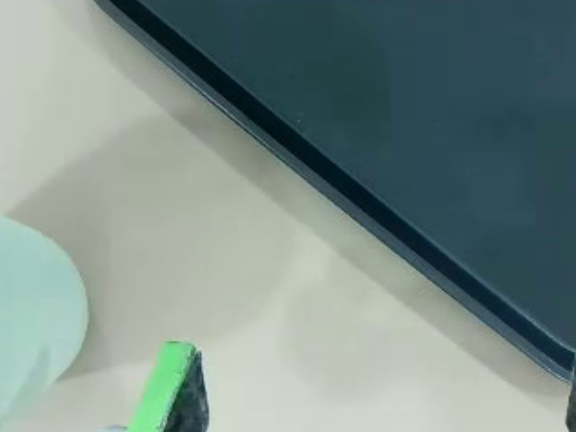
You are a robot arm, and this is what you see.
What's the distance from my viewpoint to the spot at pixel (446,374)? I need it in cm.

26.3

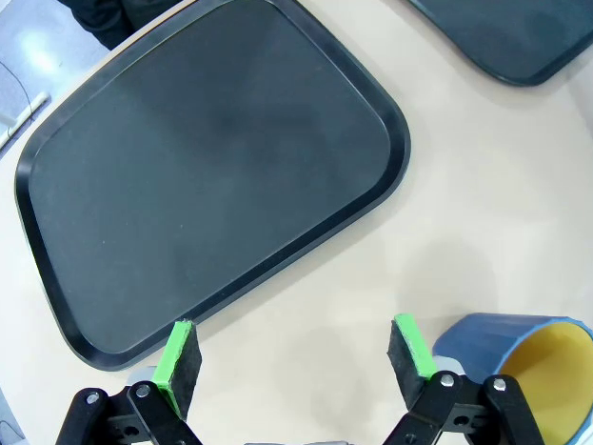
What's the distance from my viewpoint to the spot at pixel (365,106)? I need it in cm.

26.4

